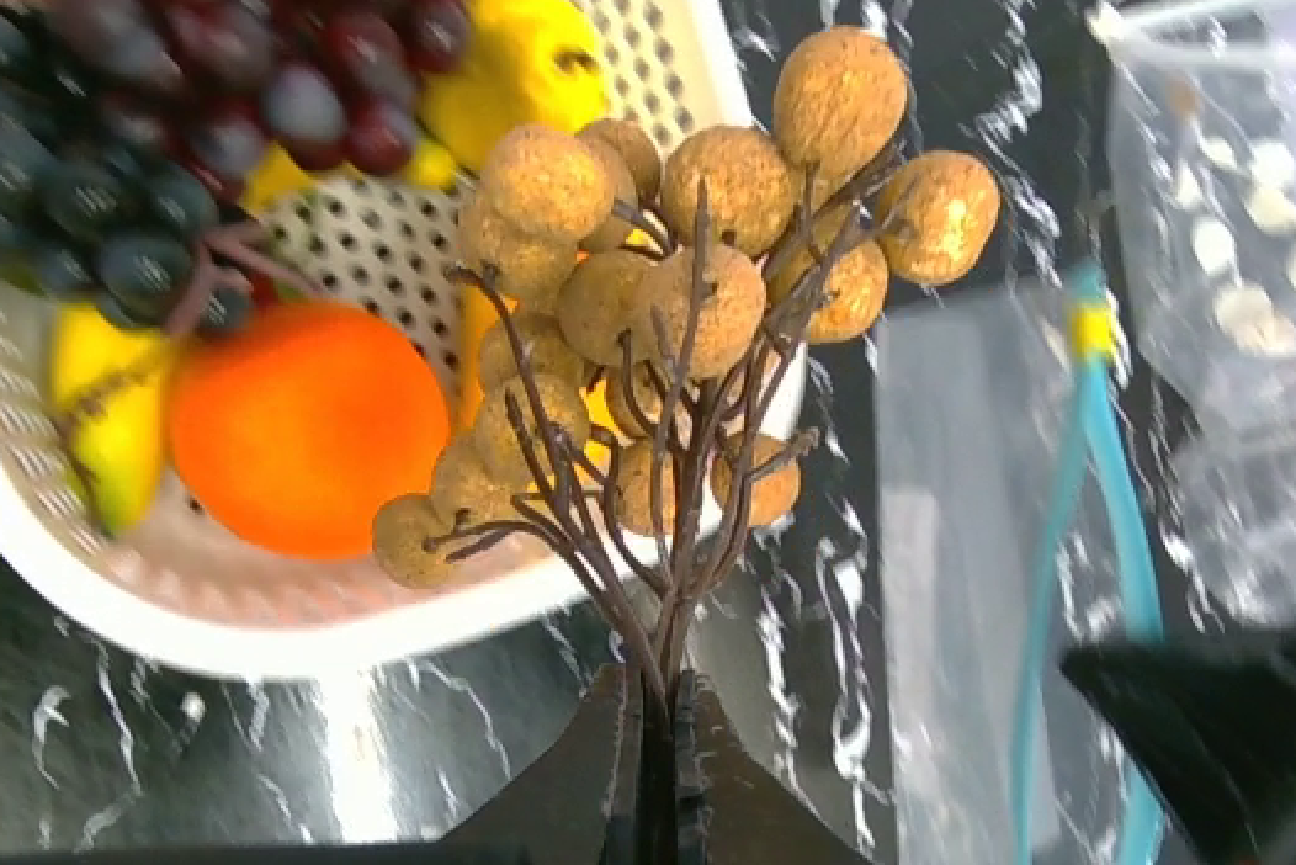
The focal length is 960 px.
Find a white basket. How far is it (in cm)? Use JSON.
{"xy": [255, 624], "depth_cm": 24.2}
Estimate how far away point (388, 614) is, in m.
0.25
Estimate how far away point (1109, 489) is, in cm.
52.6
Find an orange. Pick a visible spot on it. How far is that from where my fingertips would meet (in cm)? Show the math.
Where the fingertips would meet: pixel (663, 698), depth ≈ 14.9 cm
Orange: pixel (309, 417), depth ≈ 25.4 cm
Ahead = object depth - fingertip depth = 25.4 - 14.9 = 10.5 cm
Right of the fingertips ≈ -9.5 cm
Down from the fingertips ≈ -6.1 cm
Straight-line distance = √(ahead² + right² + down²) = √(10.5² + (-9.5)² + (-6.1)²) = 15.4 cm
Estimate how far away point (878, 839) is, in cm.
43.6
